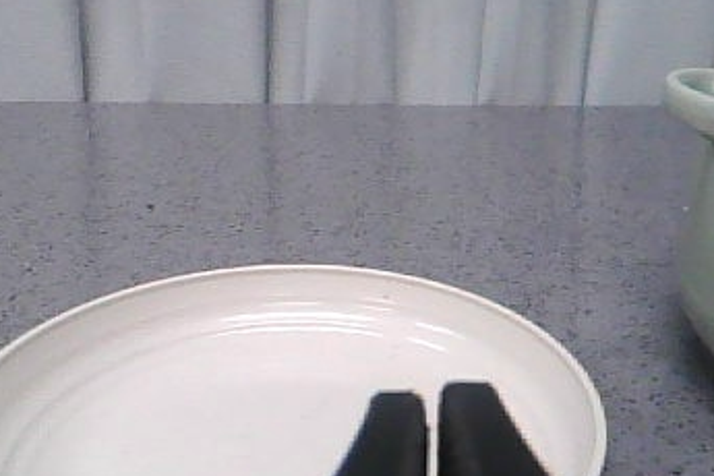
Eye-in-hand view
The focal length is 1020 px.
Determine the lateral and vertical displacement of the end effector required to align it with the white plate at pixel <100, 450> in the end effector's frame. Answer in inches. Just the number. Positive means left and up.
(+3.9, -4.8)

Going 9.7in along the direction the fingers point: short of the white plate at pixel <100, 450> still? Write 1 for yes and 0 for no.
0

